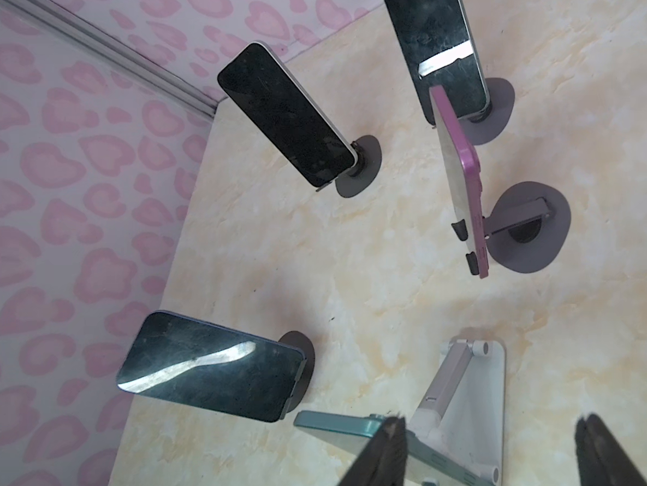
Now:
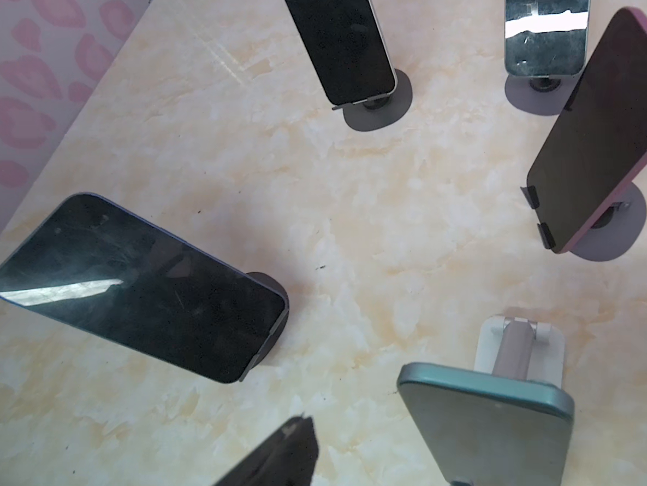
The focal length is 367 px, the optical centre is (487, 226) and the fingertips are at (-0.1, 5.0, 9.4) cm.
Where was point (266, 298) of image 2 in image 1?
[287, 355]
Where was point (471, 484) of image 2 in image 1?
[436, 483]
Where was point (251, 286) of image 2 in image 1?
[275, 348]
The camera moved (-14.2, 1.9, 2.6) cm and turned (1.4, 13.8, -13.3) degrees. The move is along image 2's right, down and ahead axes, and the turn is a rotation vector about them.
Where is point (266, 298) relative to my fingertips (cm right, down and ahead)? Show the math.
Same point in image 1: (287, 355)
Lens distortion: small
Without the rotation = (287, 355) rotated by (-1.4, -13.8, 13.3) degrees = (117, 320)
Shift in x = 117 - 266 = -149 px
Pixels from centre = 117 - 487 = -370 px
Depth = (focal length × move right - pixels from centre × move ahead) / shift = (367 × (-14.2) - (-370) × 2.6) / (-149) = (-5211.4 - (-962)) / (-149) = -4249.4 / (-149) = 28.5 cm
Right of the camera ≈ -17.2 cm
Down from the camera ≈ 5.2 cm
Offset = (right, down, depth) - fingertips = (-17.2, 5.2, 28.5) - (-0.1, 5.0, 9.4) = (-17.1, 0.2, 19.1) cm
Would the fingertips close on that exact spot? no
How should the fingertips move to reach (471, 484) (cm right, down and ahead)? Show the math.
Same point in image 1: (436, 483)
Lens distortion: small
Without the rotation = (436, 483) rotated by (-1.4, -13.8, 13.3) degrees = (272, 489)
Shift in x = 272 - 471 = -199 px
Pixels from centre = 272 - 487 = -215 px
Depth = (focal length × move right - pixels from centre × move ahead) / shift = (367 × (-14.2) - (-215) × 2.6) / (-199) = (-5211.4 - (-559)) / (-199) = -4652.4 / (-199) = 23.4 cm
Right of the camera ≈ -1.0 cm
Down from the camera ≈ 15.4 cm
Offset = (right, down, depth) - fingertips = (-1.0, 15.4, 23.4) - (-0.1, 5.0, 9.4) = (-0.9, 10.4, 14.0) cm
Would the fingertips close on that exact spot? no
